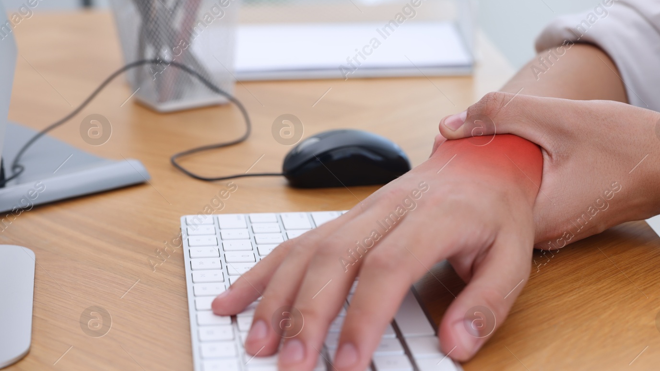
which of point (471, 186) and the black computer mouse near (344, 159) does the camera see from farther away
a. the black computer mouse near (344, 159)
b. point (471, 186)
a
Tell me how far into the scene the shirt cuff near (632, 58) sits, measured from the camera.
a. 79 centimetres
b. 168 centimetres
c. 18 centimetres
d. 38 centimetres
a
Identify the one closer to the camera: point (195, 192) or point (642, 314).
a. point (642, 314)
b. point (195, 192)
a
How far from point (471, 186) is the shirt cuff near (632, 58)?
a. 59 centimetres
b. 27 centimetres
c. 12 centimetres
b
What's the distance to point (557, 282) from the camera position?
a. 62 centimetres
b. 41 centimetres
a
